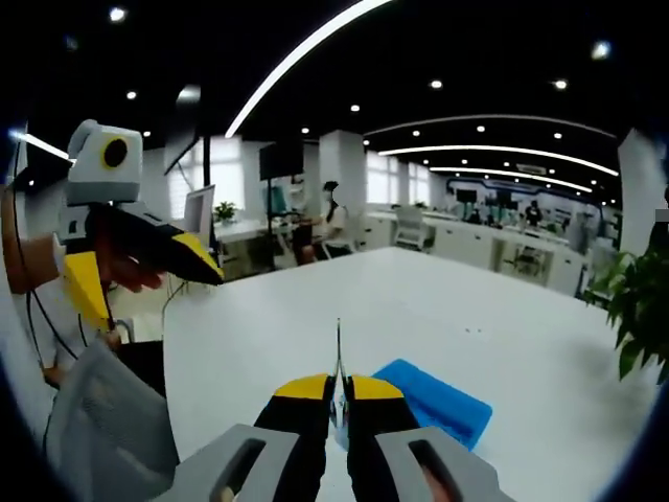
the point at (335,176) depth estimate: 4093 mm
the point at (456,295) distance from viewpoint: 617 mm
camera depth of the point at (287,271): 852 mm
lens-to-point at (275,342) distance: 423 mm
